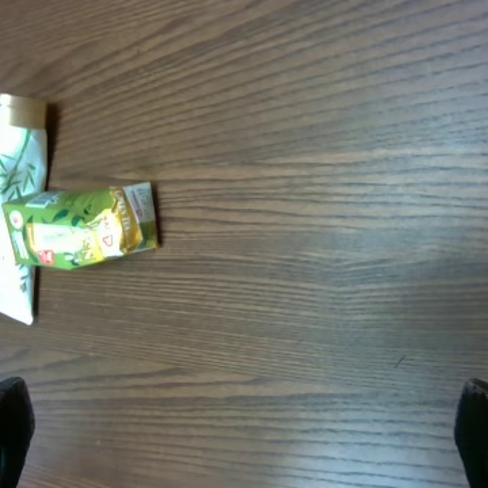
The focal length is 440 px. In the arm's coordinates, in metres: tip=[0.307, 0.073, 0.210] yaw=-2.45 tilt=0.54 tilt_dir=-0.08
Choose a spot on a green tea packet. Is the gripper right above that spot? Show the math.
Green tea packet: at (75, 229)
Going straight down, the gripper lands at: (371, 277)
Error right in the image ~ -0.219 m
Error up in the image ~ 0.029 m
Image right, in the arm's axes = (cos(yaw), sin(yaw)) = (cos(-2.45), sin(-2.45)) = (-0.770, -0.638)
Image up, in the arm's axes = (-sin(yaw), cos(yaw)) = (0.638, -0.770)
Move = error right * image right + error up * image up = -0.219 * (-0.770, -0.638) + 0.029 * (0.638, -0.770) = (0.187, 0.117) m
Goal = tip + move = (0.307, 0.073) + (0.187, 0.117) = (0.494, 0.190) m
Distance to move = sqrt(0.187**2 + 0.117**2) = 0.221 m
Lined up (within 0.02 m)? 0.221 >= 0.02, so no
